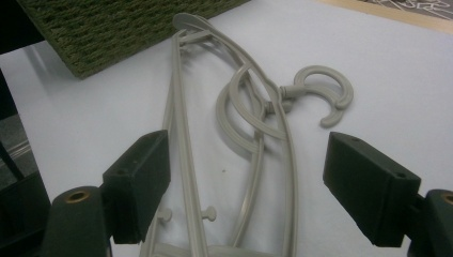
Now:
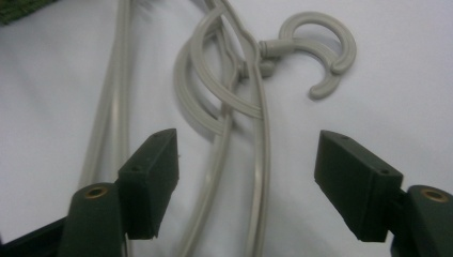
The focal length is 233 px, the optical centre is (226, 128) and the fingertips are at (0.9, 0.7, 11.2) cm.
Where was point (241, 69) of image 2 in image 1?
[267, 107]
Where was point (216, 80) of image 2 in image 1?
[249, 114]
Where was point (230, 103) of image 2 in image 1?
[260, 128]
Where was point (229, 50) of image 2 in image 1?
[256, 94]
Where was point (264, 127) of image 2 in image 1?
[289, 146]
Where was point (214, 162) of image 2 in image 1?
[253, 174]
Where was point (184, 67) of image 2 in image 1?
[223, 106]
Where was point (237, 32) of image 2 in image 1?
[262, 80]
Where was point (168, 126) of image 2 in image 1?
[213, 150]
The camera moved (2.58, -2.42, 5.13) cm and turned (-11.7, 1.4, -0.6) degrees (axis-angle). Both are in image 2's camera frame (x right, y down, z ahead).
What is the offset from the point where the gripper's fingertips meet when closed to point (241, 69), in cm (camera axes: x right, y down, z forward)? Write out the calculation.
In image 1: (267, 107)
Lens distortion: small
With the camera's turn undone = (267, 107) rotated by (11.7, -1.4, 0.6) degrees = (263, 58)
Parallax in x = 263 - 241 = 22 px
Pixels from centre = 263 - 226 = 37 px
Depth = (focal length * move right - pixels from centre * move ahead) / parallax = (233 * 2.58 - 37 * 5.13) / 22 = (601.14 - 189.81) / 22 = 411.33 / 22 = 18.7 cm
Right of the camera = (x - centre x) * depth / focal length = (241 - 226) * 18.7 / 233 = 1.2 cm
Down from the camera = (y - centre y) * depth / focal length = (69 - 128) * 18.7 / 233 = -4.7 cm
Offset = (right, down, depth) - fingertips = (1.2, -4.7, 18.7) - (0.9, 0.7, 11.2) = (0.3, -5.4, 7.5) cm
Between the fingers? no
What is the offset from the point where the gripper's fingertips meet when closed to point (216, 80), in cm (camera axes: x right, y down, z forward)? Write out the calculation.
In image 1: (249, 114)
Lens distortion: small
With the camera's turn undone = (249, 114) rotated by (11.7, -1.4, 0.6) degrees = (244, 65)
Parallax in x = 244 - 216 = 28 px
Pixels from centre = 244 - 226 = 18 px
Depth = (focal length * move right - pixels from centre * move ahead) / parallax = (233 * 2.58 - 18 * 5.13) / 28 = (601.14 - 92.34) / 28 = 508.8 / 28 = 18.2 cm
Right of the camera = (x - centre x) * depth / focal length = (216 - 226) * 18.2 / 233 = -0.8 cm
Down from the camera = (y - centre y) * depth / focal length = (80 - 128) * 18.2 / 233 = -3.7 cm
Offset = (right, down, depth) - fingertips = (-0.8, -3.7, 18.2) - (0.9, 0.7, 11.2) = (-1.7, -4.4, 7.0) cm
Between the fingers? no
